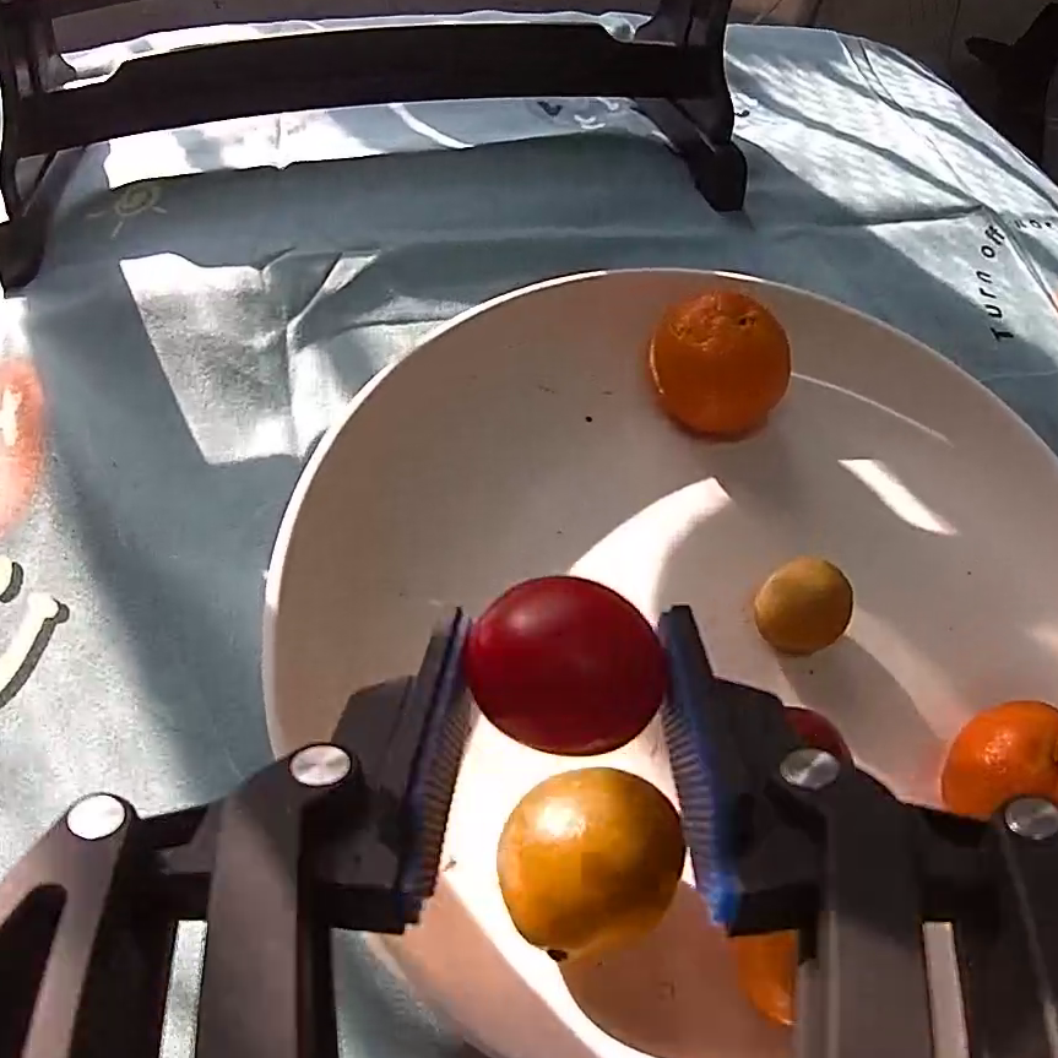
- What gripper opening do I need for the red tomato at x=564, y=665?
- 3 cm
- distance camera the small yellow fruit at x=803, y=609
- 19 cm
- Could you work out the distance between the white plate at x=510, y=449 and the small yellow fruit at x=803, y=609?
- 10 cm
